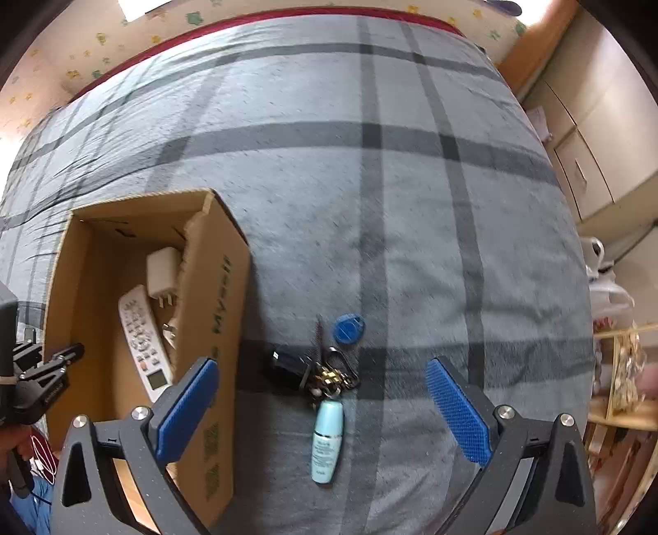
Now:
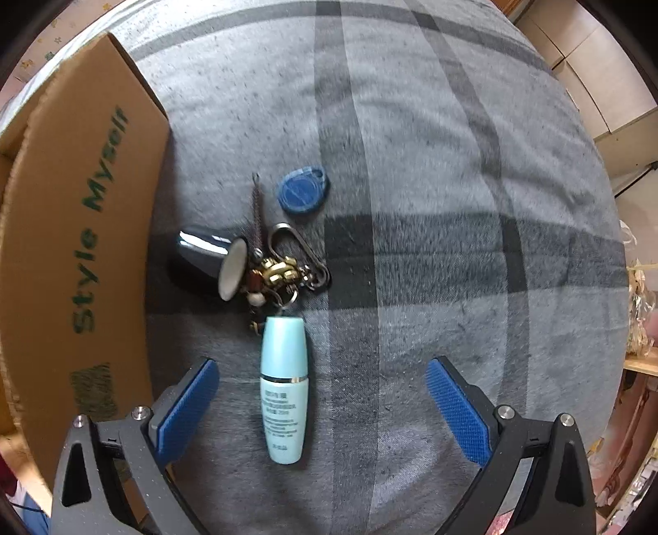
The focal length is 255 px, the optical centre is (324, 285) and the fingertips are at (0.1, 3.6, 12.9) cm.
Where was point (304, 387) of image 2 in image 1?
[338, 440]
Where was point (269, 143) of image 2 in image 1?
[327, 291]
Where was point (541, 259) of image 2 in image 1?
[498, 369]
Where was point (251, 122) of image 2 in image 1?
[315, 269]
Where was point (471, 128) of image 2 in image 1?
[464, 277]
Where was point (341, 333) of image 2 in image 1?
[362, 413]
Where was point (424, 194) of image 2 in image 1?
[421, 333]
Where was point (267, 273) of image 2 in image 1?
[323, 377]
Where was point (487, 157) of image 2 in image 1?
[471, 300]
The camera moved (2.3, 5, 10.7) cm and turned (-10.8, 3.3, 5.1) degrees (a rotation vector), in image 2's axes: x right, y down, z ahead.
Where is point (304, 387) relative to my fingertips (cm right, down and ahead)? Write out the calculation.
In image 1: (338, 440)
Lens distortion: too large to triangulate
Estimated depth: about 12.6 cm
Right of the camera: about -1.1 cm
Down from the camera: about 5.3 cm
Offset = (right, down, depth) - fingertips = (-1.1, 5.3, 12.6) - (0.1, 3.6, 12.9) = (-1.2, 1.7, -0.3) cm
Between the fingers? maybe
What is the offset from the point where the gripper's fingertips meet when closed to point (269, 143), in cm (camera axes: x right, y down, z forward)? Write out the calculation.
In image 1: (327, 291)
Lens distortion: too large to triangulate
Estimated depth: about 14.5 cm
Right of the camera: about -3.6 cm
Down from the camera: about -9.2 cm
Offset = (right, down, depth) - fingertips = (-3.6, -9.2, 14.5) - (0.1, 3.6, 12.9) = (-3.7, -12.8, 1.6) cm
Between the fingers? no
